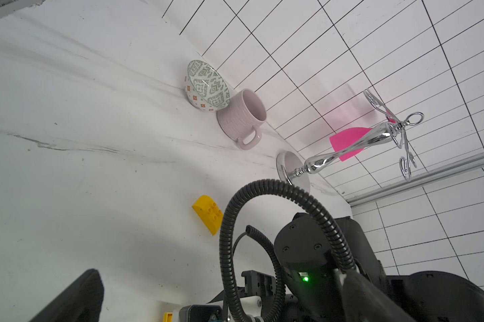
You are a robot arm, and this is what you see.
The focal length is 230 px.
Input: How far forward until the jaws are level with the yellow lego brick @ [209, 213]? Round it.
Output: 25 centimeters.
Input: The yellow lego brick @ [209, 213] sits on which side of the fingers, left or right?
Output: Left.
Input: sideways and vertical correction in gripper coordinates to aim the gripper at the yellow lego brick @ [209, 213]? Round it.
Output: 2 centimeters to the left, 18 centimeters down.
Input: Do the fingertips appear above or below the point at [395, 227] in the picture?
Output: Below.
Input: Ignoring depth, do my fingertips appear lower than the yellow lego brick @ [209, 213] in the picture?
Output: Yes.
